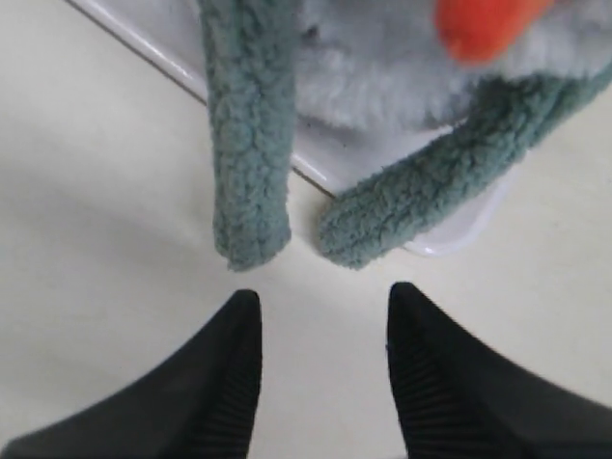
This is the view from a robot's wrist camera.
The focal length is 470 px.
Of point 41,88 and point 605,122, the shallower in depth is point 41,88.
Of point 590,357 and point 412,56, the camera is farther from point 590,357.
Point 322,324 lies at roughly 0.232 metres from the camera.
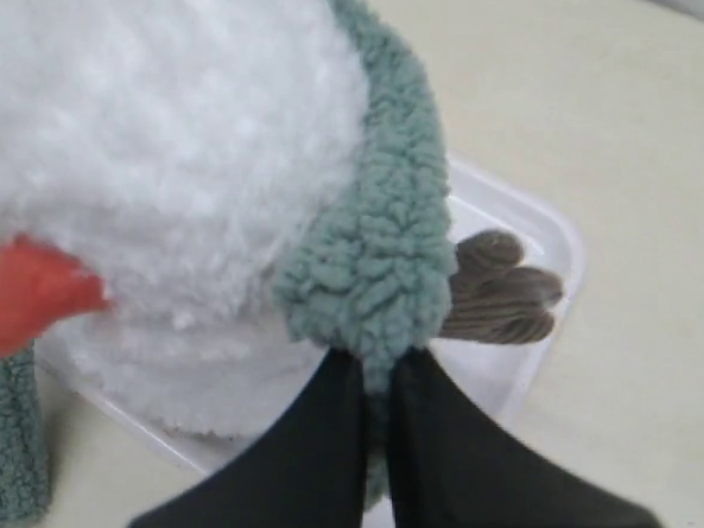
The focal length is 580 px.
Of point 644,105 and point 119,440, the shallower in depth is point 119,440.
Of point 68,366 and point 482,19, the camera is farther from point 482,19.
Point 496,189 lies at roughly 0.311 metres from the camera.
